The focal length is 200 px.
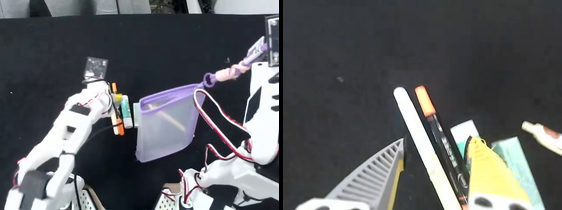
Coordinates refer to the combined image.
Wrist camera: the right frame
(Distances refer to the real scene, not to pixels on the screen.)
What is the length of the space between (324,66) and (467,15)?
16.1cm

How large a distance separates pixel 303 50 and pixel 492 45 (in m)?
0.191

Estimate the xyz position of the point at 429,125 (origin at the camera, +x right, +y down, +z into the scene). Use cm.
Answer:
(1.1, 2.0, 17.9)

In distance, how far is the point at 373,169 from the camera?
3.96 inches

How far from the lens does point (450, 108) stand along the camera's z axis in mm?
186

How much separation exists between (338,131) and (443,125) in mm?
93

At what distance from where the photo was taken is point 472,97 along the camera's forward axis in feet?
0.624

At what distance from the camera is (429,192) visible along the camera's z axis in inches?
6.38

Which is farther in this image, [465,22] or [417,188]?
[465,22]

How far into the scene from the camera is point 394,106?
0.183 m

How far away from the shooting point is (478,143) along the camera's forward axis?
127 millimetres

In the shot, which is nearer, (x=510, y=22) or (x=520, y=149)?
(x=520, y=149)

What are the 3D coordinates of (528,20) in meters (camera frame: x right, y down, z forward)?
(0.125, -0.094, 0.223)

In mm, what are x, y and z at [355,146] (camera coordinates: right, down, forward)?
(-53, 37, 170)

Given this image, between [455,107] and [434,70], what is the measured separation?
0.043m

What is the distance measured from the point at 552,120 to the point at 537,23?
4.35 inches

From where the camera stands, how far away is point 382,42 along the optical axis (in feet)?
0.666

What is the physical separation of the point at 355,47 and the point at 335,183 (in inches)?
4.95

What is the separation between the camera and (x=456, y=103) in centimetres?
18.7

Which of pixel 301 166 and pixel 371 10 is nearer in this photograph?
pixel 301 166

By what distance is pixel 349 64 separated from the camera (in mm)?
193
